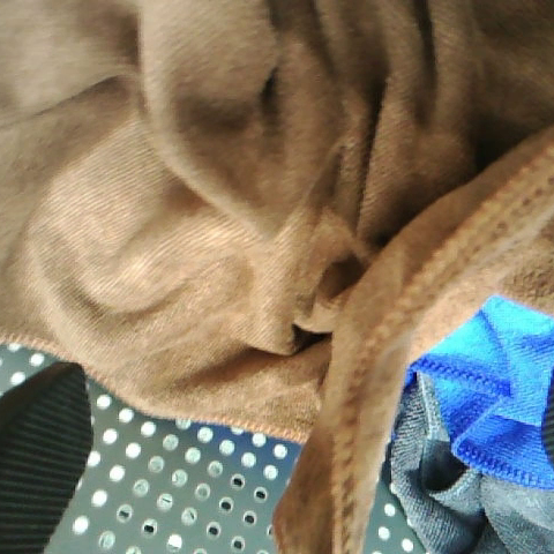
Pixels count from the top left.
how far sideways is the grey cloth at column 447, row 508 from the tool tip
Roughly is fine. 5 cm right
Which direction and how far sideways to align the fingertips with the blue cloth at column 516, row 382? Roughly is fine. 7 cm right
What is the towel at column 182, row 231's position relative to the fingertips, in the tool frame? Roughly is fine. 4 cm left, 2 cm up and 6 cm forward
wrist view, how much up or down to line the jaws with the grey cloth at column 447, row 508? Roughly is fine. 11 cm down
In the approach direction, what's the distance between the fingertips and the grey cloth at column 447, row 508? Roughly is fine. 8 cm
